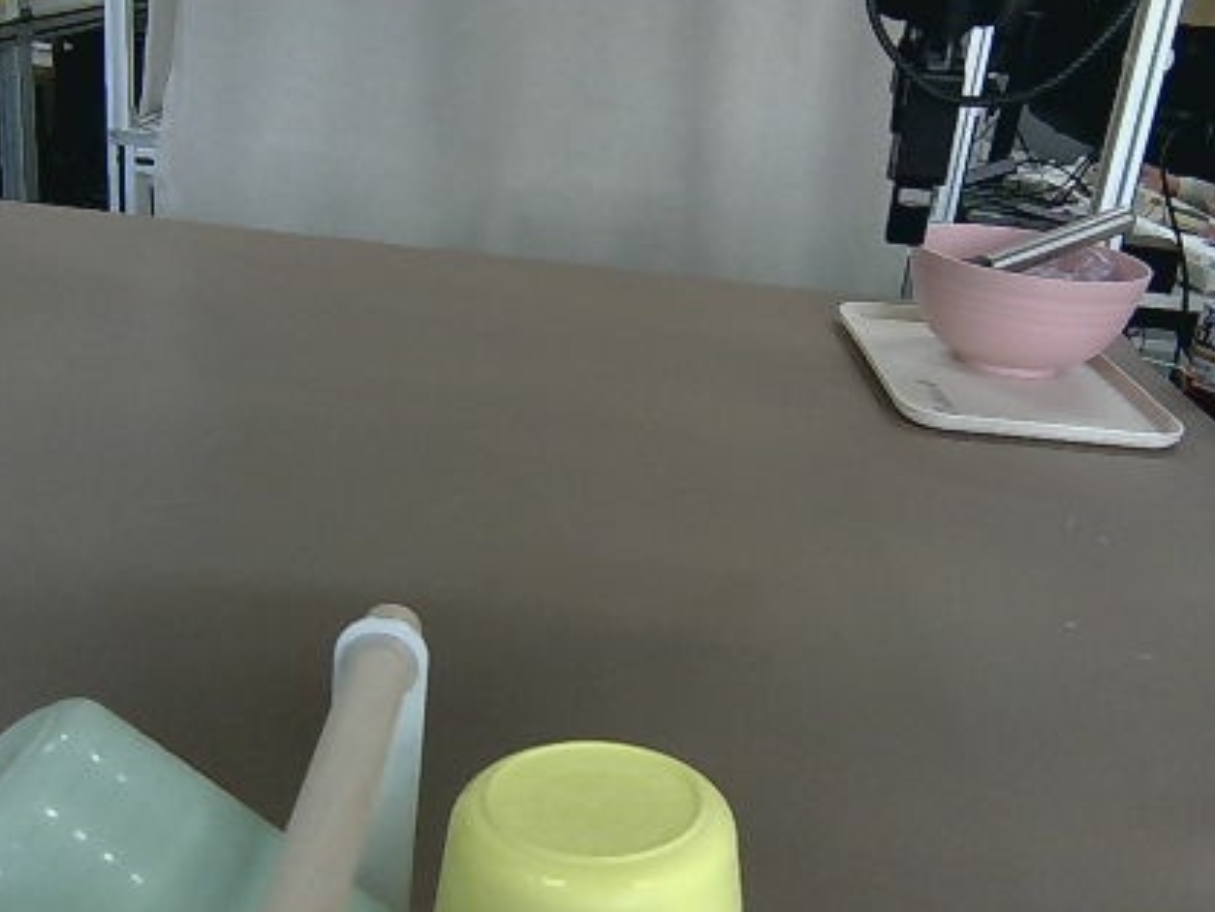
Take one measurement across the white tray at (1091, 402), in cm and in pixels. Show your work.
Physical size ≈ 25.6 cm
Edges: (865, 352), (1180, 433)
Size in pixels = sqrt((1180 - 865)^2 + (433 - 352)^2) = 325 px
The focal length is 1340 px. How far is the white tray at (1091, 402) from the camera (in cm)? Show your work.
Depth = focal length * physical size / size in pixels = 1340 * 25.6 / 325 = 105.6 cm
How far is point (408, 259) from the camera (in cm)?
127.1
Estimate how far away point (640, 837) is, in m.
0.255
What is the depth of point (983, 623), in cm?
70.6
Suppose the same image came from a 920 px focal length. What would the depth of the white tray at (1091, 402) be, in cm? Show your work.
Depth = focal length * physical size / size in pixels = 920 * 25.6 / 325 = 72.5 cm
